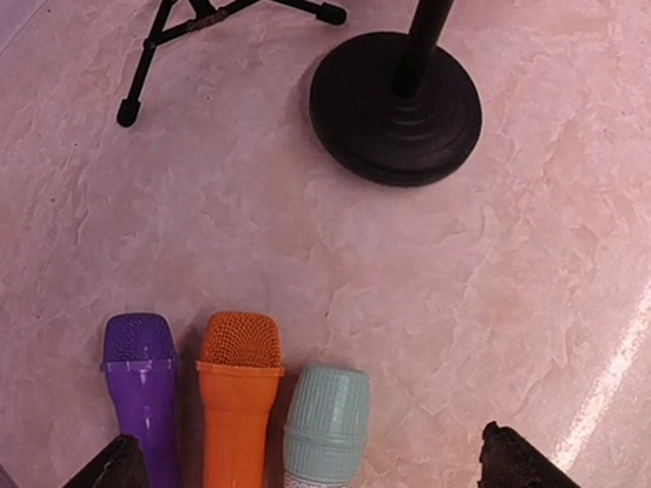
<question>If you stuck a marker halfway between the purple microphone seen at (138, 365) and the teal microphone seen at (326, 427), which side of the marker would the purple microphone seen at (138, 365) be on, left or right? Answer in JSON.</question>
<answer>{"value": "left"}</answer>
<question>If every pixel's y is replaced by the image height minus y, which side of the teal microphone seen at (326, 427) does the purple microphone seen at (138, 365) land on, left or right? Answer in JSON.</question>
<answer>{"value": "left"}</answer>
